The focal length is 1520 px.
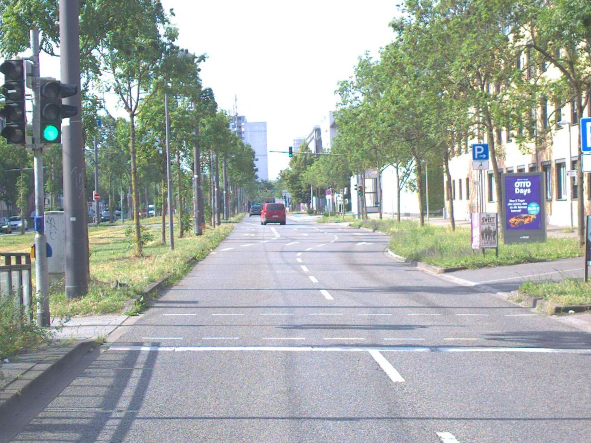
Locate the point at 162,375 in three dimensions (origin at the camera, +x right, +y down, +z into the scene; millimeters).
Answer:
(-1232, 1419, 14052)

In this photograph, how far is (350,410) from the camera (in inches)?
458

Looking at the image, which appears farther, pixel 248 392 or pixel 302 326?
pixel 302 326

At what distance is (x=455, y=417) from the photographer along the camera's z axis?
1128 centimetres

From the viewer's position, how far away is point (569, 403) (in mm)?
12257

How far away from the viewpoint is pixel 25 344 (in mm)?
14276

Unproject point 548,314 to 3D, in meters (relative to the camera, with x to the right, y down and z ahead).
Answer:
(3.76, 1.38, 22.63)

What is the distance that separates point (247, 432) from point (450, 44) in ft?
153

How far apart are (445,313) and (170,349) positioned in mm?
6955

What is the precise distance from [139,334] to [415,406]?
745cm

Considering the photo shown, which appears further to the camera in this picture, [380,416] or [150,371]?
[150,371]

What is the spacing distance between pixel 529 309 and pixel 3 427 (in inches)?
567

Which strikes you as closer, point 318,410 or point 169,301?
point 318,410

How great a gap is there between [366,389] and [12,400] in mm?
3410

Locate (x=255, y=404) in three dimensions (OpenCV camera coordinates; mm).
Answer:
(-316, 1426, 11930)

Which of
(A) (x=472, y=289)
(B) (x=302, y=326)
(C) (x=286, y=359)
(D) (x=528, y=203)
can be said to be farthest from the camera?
(D) (x=528, y=203)

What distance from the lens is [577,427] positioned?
10992mm

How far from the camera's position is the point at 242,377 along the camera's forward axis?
13972 mm

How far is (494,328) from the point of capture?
1984cm

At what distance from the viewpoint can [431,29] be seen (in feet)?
175

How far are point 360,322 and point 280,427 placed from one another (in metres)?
9.82

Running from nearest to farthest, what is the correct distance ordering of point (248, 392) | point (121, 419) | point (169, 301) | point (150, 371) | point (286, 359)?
point (121, 419), point (248, 392), point (150, 371), point (286, 359), point (169, 301)

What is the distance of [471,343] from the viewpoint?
1765 cm
